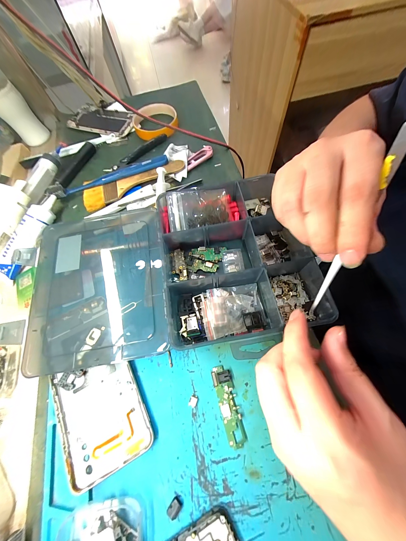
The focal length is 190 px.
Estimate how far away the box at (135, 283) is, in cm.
22.2
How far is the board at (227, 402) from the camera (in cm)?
18.1
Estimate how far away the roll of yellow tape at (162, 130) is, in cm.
35.4
